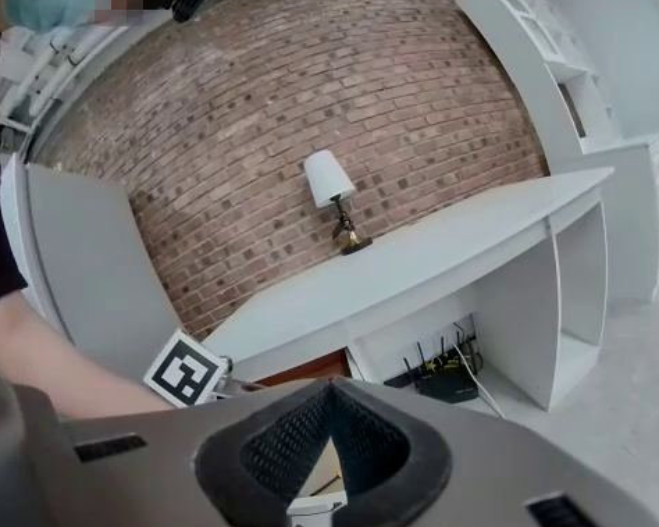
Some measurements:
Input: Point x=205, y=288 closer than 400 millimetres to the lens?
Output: Nope.
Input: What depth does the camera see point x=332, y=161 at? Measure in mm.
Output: I'd say 745 millimetres.
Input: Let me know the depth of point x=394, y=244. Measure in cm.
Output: The depth is 65 centimetres.
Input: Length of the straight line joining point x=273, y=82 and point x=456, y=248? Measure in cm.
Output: Straight line: 106 centimetres.
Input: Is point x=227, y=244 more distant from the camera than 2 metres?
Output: Nope.
